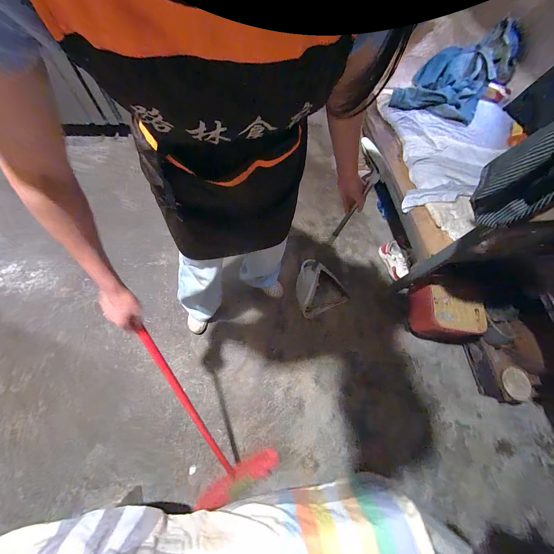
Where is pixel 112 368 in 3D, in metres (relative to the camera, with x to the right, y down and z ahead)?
(-0.771, 0.427, 1.143)

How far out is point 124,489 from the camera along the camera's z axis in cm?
95.5

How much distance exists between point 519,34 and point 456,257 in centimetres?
128.8

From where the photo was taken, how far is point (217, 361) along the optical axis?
1.190 metres

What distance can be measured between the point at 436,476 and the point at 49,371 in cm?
178.1

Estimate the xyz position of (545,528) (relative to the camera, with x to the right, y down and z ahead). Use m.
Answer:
(1.076, 1.009, 0.977)

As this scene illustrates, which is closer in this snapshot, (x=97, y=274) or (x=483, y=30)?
(x=97, y=274)

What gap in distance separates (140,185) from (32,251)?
26.43 inches

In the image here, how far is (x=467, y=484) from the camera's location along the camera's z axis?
104.0cm

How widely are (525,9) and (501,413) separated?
1.938m

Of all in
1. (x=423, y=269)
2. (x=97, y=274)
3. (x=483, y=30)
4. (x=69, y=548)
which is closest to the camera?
(x=97, y=274)

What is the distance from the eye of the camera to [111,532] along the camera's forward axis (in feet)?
2.170

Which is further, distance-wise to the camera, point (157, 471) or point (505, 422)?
point (505, 422)

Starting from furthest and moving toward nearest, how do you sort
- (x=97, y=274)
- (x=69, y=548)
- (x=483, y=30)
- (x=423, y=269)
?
(x=483, y=30), (x=423, y=269), (x=69, y=548), (x=97, y=274)

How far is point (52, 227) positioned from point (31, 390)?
117.0 centimetres

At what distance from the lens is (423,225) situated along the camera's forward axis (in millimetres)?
1030

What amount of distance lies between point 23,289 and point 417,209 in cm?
194.6

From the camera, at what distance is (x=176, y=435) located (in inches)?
41.78

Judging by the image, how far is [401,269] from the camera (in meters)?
1.346

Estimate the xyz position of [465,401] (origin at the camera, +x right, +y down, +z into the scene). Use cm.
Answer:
(91.4, 60.6, 118.4)

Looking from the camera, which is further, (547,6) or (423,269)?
(547,6)

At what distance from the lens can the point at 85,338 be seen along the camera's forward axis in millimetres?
1173

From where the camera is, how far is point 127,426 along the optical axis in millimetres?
1052
